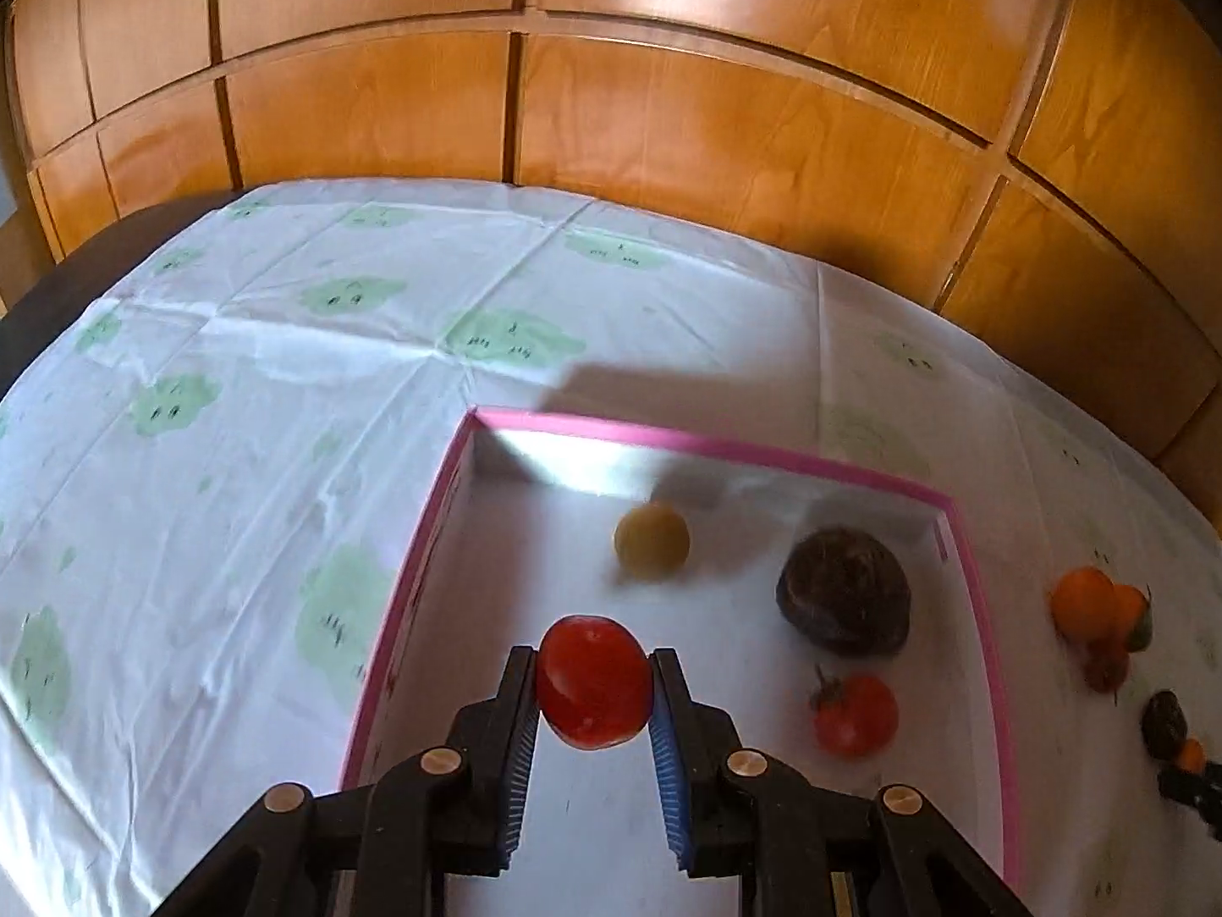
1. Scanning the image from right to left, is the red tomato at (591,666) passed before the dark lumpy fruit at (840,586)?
No.
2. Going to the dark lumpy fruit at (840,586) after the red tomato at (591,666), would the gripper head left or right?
Right.
